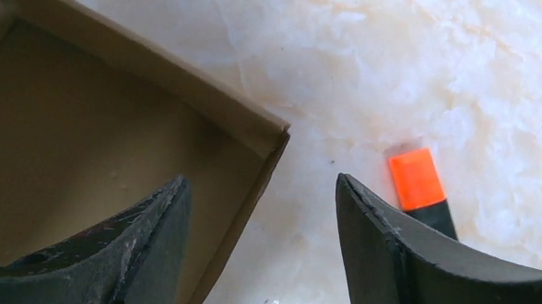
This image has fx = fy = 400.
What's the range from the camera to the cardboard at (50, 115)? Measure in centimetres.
The camera is 23.7 cm from the cardboard at (50, 115).
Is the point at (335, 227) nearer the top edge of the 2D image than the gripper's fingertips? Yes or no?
No.
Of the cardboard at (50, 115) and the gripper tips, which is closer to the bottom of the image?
The gripper tips are nearer the bottom of the image than the cardboard at (50, 115).
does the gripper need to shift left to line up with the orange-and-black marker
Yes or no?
no
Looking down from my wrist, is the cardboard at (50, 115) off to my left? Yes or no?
yes
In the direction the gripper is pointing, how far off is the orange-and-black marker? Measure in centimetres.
5.4 cm in the pointing direction.
